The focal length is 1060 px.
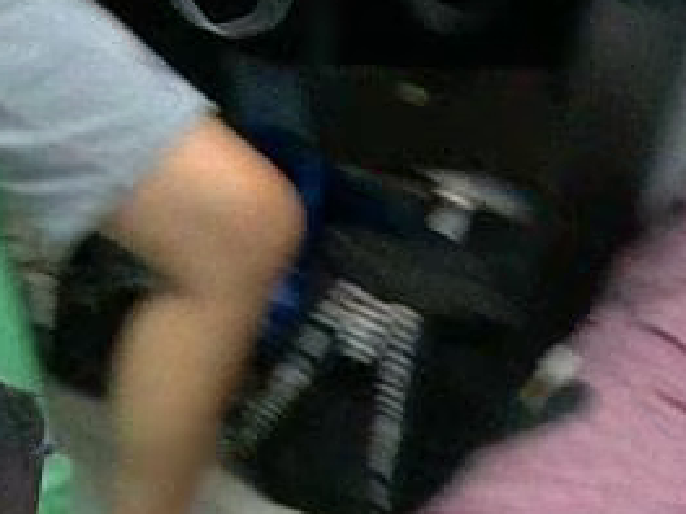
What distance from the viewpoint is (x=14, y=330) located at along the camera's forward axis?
975mm

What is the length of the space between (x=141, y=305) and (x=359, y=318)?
0.268 metres

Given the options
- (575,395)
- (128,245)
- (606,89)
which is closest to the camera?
(575,395)

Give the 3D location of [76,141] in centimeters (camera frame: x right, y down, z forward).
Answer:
(-21.8, -9.3, 86.5)

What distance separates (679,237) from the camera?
41.16 inches

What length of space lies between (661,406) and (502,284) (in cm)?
35.8

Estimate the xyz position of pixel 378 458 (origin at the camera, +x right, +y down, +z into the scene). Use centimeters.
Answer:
(3.7, 22.2, 114.9)

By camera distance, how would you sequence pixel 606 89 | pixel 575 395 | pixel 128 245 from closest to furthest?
pixel 575 395, pixel 128 245, pixel 606 89

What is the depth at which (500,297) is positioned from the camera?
1.116 metres

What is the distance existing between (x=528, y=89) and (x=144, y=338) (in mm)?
441

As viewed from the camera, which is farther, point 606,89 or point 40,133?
point 606,89

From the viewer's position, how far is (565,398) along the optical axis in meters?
0.804

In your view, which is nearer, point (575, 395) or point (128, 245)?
point (575, 395)

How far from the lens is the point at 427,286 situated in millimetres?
1119

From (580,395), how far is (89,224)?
1.407 feet

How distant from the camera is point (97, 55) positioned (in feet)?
2.849

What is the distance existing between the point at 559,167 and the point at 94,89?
46.1cm

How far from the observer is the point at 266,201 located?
91.2 cm

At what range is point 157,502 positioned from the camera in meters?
0.973

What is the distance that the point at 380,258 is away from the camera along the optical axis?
3.759 ft

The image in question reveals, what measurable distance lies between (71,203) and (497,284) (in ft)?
1.516

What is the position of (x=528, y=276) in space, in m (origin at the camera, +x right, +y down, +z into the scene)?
(0.192, 0.022, 1.113)
